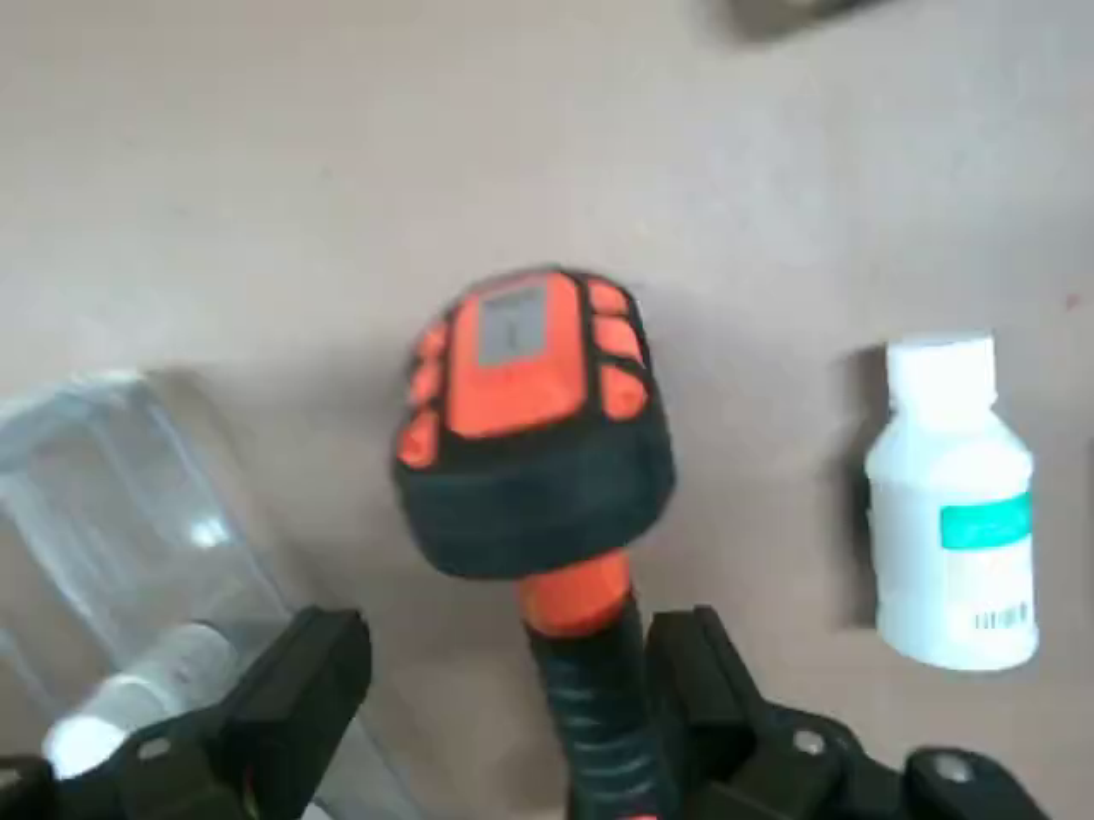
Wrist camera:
A puck slides from the white bottle @ [947, 468] horizontally toward the left border of the image. Will it go over the image's central vertical line? -> yes
Numbering the items starting from the image's left edge, which gets number 1, the white bottle @ [947, 468] or the orange-black barcode scanner? -> the orange-black barcode scanner
